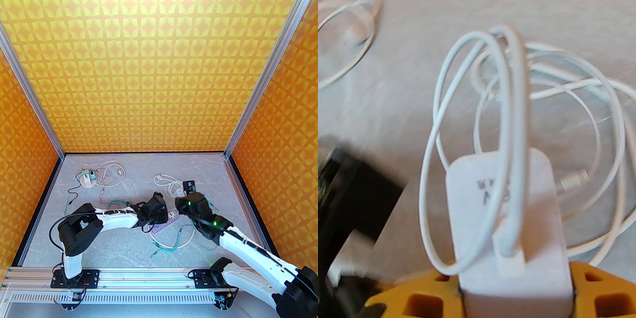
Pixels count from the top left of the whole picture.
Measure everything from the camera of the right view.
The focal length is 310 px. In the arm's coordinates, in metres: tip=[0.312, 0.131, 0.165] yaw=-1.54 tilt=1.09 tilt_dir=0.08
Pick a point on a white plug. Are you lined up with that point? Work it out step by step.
White plug: pixel (504, 202)
Going straight down, the gripper lands at: (519, 267)
Gap right in the image ≈ -0.002 m
Gap up in the image ≈ 0.013 m
Image right, in the arm's axes = (cos(yaw), sin(yaw)) = (cos(-1.54), sin(-1.54)) = (0.031, -1.000)
Image up, in the arm's axes = (-sin(yaw), cos(yaw)) = (1.000, 0.031)
Move = gap right · image right + gap up · image up = -0.002 · (0.031, -1.000) + 0.013 · (1.000, 0.031) = (0.013, 0.002) m
Target = tip + move = (0.312, 0.131) + (0.013, 0.002) = (0.325, 0.133) m
Length of the move = √(0.013² + 0.002²) = 0.013 m
Lined up (within 0.02 m)? 0.013 < 0.02, so yes
